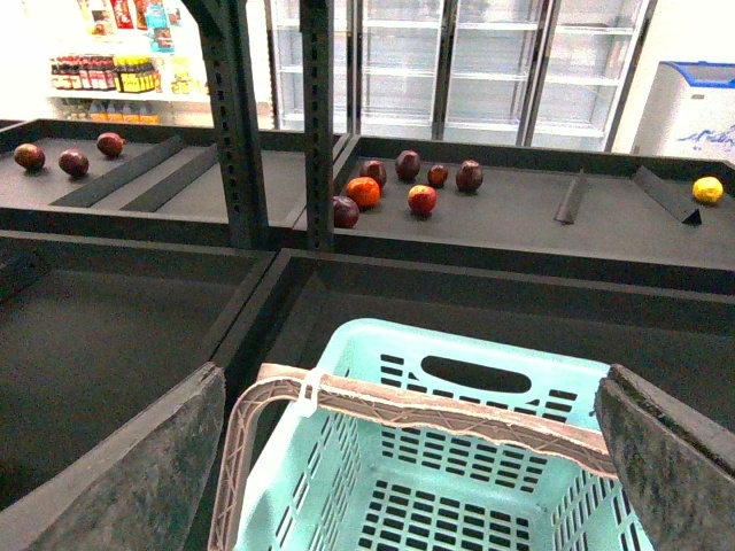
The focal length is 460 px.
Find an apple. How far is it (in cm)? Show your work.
Pixel: (424, 201)
Edge pixels: (422, 185), (422, 217)
Size in the image = 217 - 185 = 32 px
Actual size ≈ 8.6 cm
Distance from the camera = focal length × actual size / size in the image = 460 × 8.6 / 32 = 123.6 cm
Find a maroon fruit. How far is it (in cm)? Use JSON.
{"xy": [346, 211], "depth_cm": 104.3}
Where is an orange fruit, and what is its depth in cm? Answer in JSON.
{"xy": [364, 191], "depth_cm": 118.2}
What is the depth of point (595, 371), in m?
0.421
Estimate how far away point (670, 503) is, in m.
0.078
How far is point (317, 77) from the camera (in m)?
0.667
